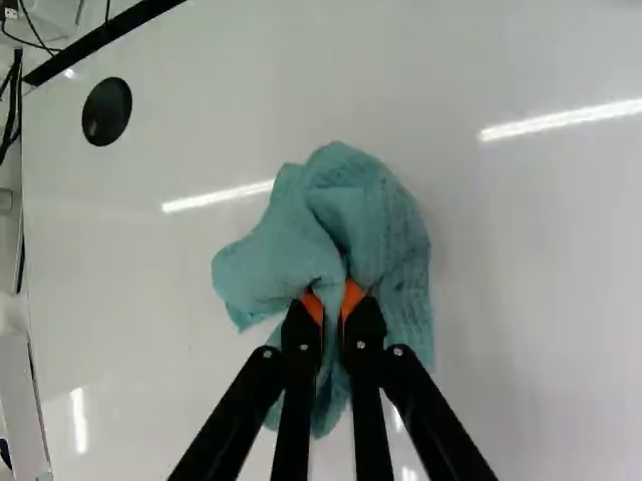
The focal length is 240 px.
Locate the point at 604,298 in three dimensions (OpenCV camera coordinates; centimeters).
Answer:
(20.2, 3.6, 17.0)

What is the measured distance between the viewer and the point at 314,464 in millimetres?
217

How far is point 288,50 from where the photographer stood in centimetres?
23.7

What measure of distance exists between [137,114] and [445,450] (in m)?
0.408

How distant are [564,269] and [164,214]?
0.378 meters

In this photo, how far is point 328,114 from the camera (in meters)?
0.225

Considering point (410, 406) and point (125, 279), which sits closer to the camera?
point (410, 406)

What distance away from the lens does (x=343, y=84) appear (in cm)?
22.3

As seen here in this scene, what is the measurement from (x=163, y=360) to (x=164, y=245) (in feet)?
0.417

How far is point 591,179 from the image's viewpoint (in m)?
0.175

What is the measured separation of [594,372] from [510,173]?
161 mm

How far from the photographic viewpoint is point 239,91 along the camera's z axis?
24.9 cm

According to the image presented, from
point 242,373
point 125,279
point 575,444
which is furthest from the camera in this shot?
point 125,279

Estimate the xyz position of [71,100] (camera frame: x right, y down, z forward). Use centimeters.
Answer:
(-35.4, -20.4, 31.3)

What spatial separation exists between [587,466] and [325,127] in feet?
1.141

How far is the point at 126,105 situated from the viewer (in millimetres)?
286

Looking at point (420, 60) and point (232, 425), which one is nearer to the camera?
point (232, 425)

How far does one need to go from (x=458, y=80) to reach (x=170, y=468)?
47.9 cm

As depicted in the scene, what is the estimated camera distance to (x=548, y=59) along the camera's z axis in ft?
0.601

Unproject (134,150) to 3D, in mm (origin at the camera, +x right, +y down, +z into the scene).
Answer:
(-232, -118, 281)

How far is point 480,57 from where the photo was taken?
0.195 meters

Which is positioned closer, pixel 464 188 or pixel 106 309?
pixel 464 188

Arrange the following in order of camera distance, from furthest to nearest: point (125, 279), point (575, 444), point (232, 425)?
point (125, 279) → point (575, 444) → point (232, 425)
